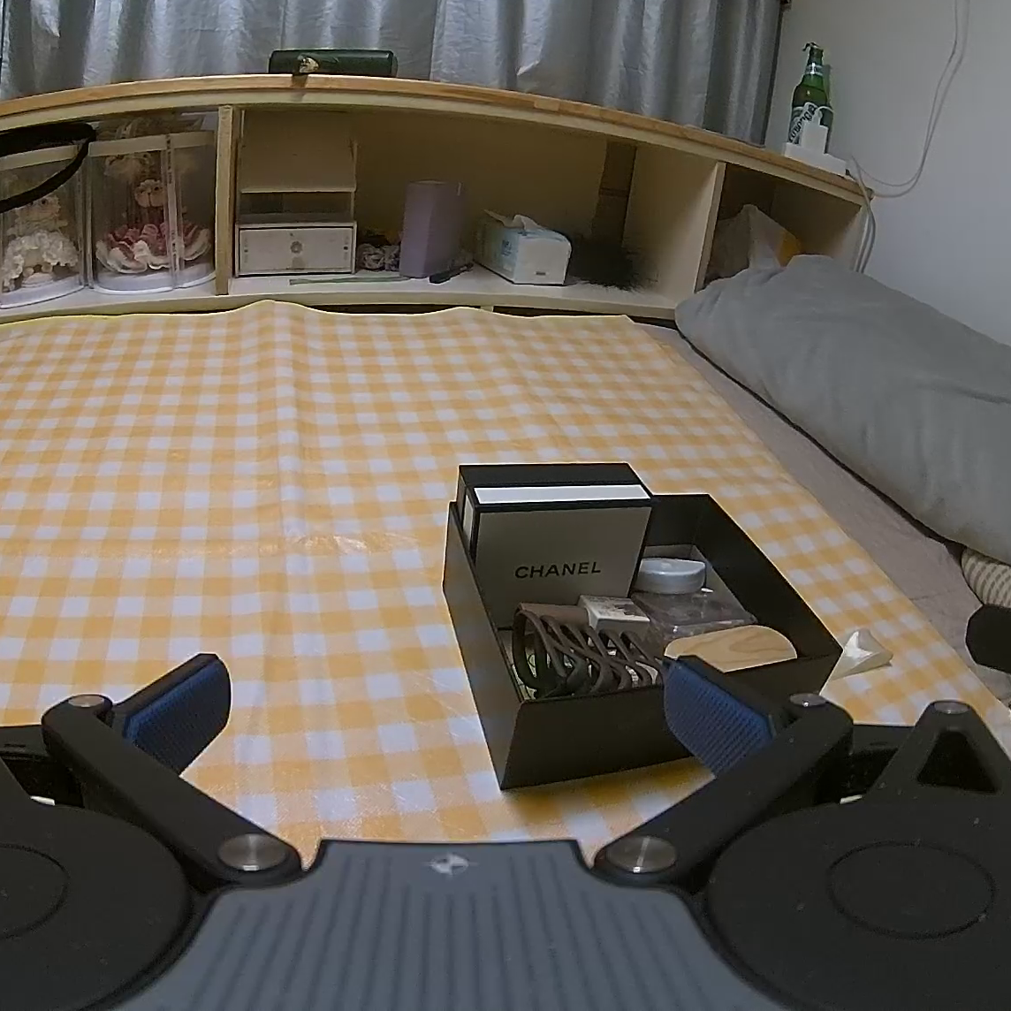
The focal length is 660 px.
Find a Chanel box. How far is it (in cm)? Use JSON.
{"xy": [554, 534], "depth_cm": 37.2}
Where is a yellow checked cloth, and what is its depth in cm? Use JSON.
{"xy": [68, 505], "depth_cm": 44.1}
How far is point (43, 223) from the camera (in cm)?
70.1
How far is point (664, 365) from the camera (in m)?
0.776
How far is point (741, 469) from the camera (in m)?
0.615
